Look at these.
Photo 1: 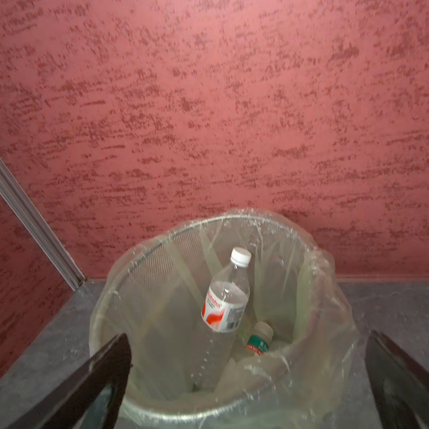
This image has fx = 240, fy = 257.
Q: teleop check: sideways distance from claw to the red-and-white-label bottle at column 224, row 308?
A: 1.1 inches to the left.
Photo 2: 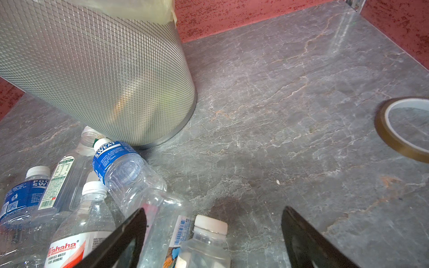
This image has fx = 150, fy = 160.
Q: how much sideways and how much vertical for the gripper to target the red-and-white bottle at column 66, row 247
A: 6.7 inches to the left and 4.3 inches down.
